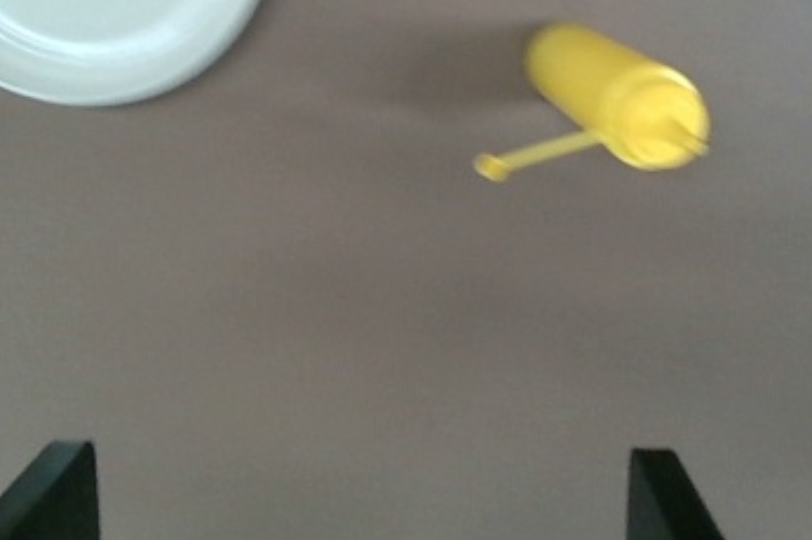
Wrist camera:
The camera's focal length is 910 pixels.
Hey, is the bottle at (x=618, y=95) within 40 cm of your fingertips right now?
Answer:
yep
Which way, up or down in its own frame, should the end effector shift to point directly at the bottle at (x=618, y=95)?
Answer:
up
